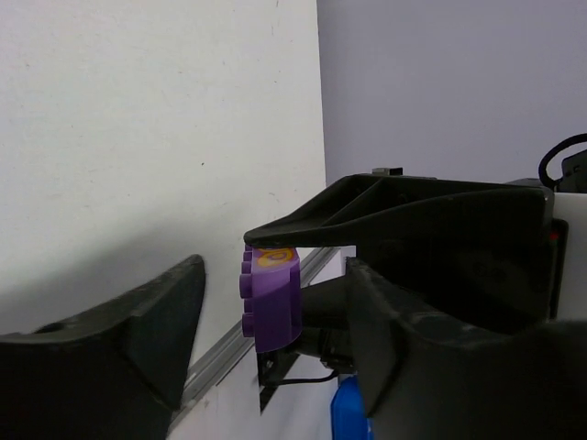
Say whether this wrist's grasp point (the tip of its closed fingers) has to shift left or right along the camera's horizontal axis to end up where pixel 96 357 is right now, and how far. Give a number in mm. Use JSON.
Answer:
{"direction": "left", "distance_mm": 30}

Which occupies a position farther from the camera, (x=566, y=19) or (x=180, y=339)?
(x=566, y=19)

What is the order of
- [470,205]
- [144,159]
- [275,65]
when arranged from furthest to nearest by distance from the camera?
[275,65], [144,159], [470,205]

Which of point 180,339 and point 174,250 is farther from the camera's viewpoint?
point 174,250

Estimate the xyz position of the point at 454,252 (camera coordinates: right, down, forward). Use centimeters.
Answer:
(8.0, 1.4, 17.0)

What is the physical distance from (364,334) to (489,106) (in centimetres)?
67.2

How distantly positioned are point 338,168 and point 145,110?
20.58 inches

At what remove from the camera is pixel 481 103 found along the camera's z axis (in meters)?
0.64

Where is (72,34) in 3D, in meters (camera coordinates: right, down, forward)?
(-0.149, -0.132, 0.248)

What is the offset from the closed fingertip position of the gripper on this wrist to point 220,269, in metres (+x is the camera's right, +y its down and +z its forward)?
(-0.073, 0.037, 0.276)

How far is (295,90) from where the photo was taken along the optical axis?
583mm

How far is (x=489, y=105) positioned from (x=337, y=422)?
755 millimetres

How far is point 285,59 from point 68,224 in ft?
1.36

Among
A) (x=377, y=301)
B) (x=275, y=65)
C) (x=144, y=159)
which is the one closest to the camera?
(x=377, y=301)

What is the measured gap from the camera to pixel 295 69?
0.58 metres

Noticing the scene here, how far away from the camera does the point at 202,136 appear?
38.1cm

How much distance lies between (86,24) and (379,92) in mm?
562

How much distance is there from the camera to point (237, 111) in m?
0.44

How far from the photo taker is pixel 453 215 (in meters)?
0.15

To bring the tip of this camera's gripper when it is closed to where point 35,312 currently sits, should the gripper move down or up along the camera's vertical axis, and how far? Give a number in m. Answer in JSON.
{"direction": "down", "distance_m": 0.042}

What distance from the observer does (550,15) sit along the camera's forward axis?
567mm

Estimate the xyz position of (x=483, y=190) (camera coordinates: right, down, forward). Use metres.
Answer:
(0.079, -0.013, 0.143)

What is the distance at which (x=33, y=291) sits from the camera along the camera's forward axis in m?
0.23

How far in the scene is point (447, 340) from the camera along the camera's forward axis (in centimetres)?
6.4

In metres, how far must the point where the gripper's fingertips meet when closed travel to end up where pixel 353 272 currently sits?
0.04

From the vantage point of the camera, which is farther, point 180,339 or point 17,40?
point 17,40

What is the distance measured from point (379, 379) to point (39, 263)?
0.24 meters
